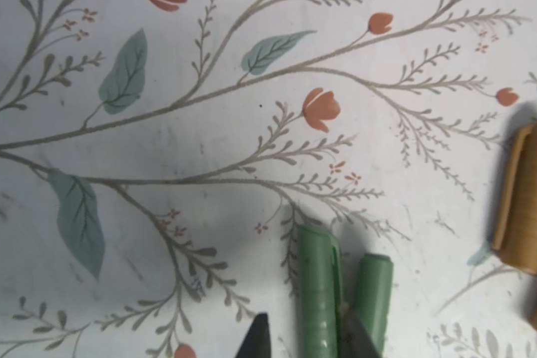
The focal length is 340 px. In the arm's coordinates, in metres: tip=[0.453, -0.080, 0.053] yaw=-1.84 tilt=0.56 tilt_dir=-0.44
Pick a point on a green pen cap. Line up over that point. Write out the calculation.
Green pen cap: at (319, 307)
Spot straight below the gripper: (296, 293)
Error right in the picture ~ 0.008 m
Error up in the picture ~ -0.003 m
Picture right, in the arm's axes = (cos(yaw), sin(yaw)) = (cos(-1.84), sin(-1.84)) = (-0.266, -0.964)
Picture up, in the arm's axes = (-sin(yaw), cos(yaw)) = (0.964, -0.266)
Move = error right * picture right + error up * picture up = 0.008 * (-0.266, -0.964) + (-0.003) * (0.964, -0.266) = (-0.005, -0.007) m
Target = tip + move = (0.453, -0.080) + (-0.005, -0.007) = (0.448, -0.087) m
Length of the move = sqrt((-0.005)**2 + (-0.007)**2) = 0.009 m
Lined up to begin with (within 0.02 m)? 0.009 < 0.02, so yes
